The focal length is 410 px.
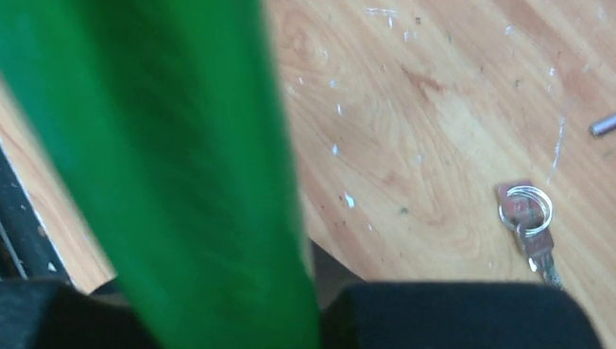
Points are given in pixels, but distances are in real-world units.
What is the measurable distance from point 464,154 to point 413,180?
28 mm

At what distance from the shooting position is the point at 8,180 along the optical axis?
0.207 meters

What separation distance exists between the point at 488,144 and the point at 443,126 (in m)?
0.023

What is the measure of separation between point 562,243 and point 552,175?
0.032m

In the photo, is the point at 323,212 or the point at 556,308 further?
the point at 323,212

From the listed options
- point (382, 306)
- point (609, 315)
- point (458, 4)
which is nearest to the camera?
point (382, 306)

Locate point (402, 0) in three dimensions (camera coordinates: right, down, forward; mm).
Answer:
(50, -92, 218)

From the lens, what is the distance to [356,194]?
0.202m

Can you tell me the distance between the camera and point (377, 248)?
0.198 metres

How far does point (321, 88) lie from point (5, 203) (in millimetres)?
183

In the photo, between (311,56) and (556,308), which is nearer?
(556,308)

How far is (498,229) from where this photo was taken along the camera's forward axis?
0.200 m

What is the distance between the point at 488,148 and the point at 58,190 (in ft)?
0.718

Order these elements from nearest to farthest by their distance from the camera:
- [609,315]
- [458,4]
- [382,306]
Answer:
[382,306]
[609,315]
[458,4]

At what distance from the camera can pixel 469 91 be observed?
210mm

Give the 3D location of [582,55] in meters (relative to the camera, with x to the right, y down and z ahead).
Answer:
(0.136, -0.059, 0.213)

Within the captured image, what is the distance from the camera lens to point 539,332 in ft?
0.110

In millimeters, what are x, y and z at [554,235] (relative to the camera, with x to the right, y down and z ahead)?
(113, 28, 199)

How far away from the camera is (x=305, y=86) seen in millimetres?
210

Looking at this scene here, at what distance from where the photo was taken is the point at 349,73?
0.693 feet

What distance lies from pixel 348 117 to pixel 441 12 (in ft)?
0.247

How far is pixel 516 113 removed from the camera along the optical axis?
0.684 ft
